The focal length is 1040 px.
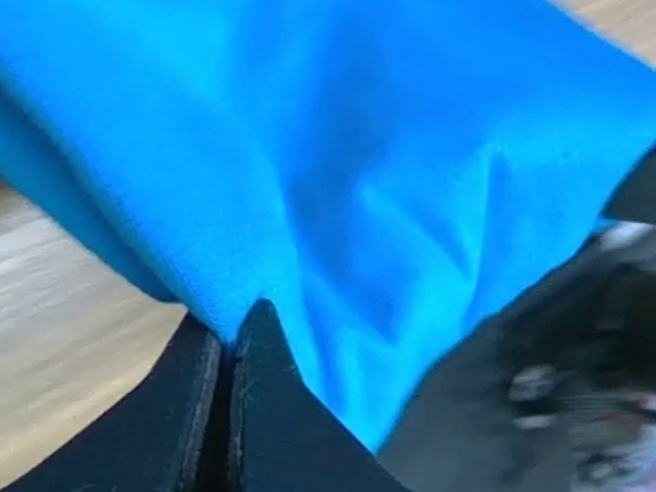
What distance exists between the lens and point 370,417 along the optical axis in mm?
170

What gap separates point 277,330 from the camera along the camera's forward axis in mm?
128

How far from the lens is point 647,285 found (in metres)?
0.520

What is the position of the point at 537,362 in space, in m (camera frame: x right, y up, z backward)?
(0.097, -0.054, -0.495)

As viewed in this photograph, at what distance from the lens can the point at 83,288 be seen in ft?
0.992

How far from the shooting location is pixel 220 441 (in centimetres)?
9.7

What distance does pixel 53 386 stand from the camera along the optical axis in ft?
0.979

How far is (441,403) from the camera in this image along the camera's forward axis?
450 mm

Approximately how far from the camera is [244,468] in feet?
0.283

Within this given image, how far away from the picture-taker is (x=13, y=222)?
281 mm
